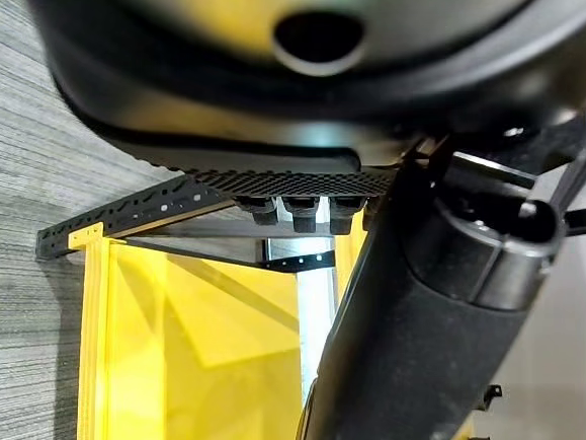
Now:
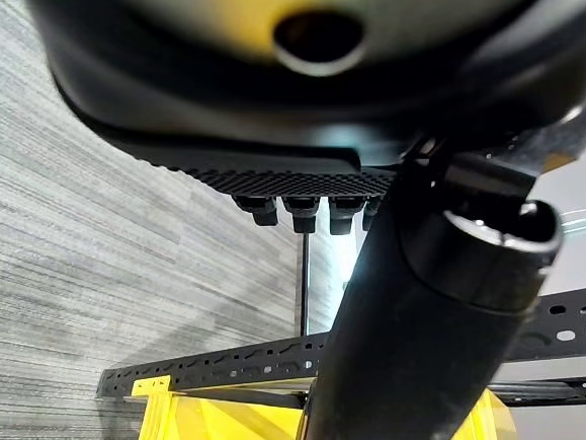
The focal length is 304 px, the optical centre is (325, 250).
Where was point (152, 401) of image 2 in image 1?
[90, 250]
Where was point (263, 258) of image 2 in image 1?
hidden
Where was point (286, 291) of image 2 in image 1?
hidden
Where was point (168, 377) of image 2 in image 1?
[100, 224]
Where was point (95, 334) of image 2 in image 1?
[17, 192]
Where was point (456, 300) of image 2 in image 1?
on the gripper
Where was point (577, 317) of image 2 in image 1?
hidden
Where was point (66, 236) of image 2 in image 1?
out of view
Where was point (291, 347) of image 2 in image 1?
hidden
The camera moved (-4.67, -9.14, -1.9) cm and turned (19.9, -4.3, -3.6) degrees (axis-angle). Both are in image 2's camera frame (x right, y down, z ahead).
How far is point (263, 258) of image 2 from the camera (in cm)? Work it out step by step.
Match in image 1: hidden, so can't triangulate
Estimated depth ≈ 101.8 cm
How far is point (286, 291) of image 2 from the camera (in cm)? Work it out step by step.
Match in image 1: hidden, so can't triangulate
Estimated depth ≈ 108.5 cm
